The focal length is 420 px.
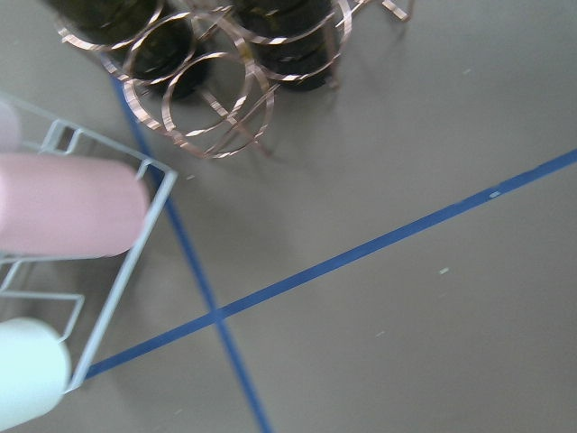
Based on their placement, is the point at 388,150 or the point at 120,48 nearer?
the point at 120,48

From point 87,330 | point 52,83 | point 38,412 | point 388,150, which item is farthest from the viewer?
point 52,83

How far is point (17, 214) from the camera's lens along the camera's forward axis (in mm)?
237

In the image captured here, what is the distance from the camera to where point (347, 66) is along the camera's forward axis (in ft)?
1.236

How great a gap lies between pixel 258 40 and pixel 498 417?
0.338m

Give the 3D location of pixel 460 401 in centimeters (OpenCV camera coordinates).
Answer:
(13.7, 14.6, 33.5)

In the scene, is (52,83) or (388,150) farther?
(52,83)

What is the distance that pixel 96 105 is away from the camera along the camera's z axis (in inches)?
16.19

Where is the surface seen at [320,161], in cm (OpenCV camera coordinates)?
(2.8, -5.1, 37.2)

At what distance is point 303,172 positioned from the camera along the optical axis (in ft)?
1.224

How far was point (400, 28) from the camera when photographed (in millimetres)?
373

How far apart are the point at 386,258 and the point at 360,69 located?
169mm

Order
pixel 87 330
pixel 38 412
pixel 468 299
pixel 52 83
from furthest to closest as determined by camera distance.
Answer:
pixel 52 83
pixel 87 330
pixel 468 299
pixel 38 412

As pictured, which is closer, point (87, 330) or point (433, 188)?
point (433, 188)

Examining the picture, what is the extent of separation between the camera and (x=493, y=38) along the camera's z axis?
0.359m

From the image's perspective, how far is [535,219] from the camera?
13.37 inches

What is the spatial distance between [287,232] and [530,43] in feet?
0.859

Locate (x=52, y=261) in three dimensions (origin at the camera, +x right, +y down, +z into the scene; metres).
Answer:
(-0.226, 0.040, 0.401)

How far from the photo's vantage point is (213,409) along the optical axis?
365 millimetres

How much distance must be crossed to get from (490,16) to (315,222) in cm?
23.4

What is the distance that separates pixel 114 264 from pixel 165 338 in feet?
0.276

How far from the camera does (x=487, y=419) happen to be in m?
0.331

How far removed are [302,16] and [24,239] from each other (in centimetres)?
22.3
